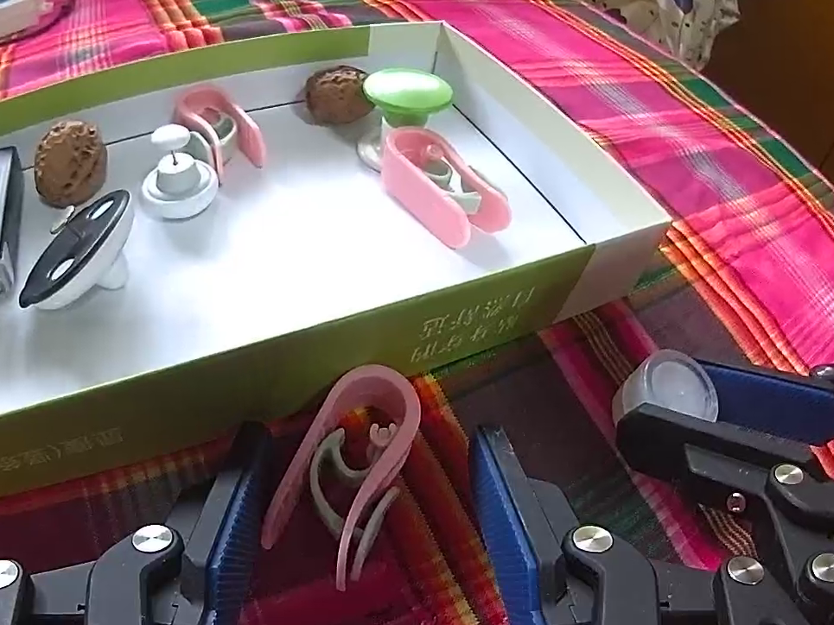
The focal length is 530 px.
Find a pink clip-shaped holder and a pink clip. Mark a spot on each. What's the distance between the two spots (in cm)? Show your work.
Pink clip-shaped holder: at (410, 149), depth ≈ 18.4 cm
Pink clip: at (194, 110), depth ≈ 18.8 cm
Offset across the image ≈ 8.4 cm
Depth offset = 18.8 - 18.4 = 0.4 cm
Distance = sqrt(offset across the image^2 + depth offset^2) = sqrt(8.4^2 + 0.4^2) = 8.4 cm
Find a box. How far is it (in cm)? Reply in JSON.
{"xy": [305, 278], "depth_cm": 16.0}
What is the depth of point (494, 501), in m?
0.093
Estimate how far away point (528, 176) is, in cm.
20.0
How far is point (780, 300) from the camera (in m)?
0.174
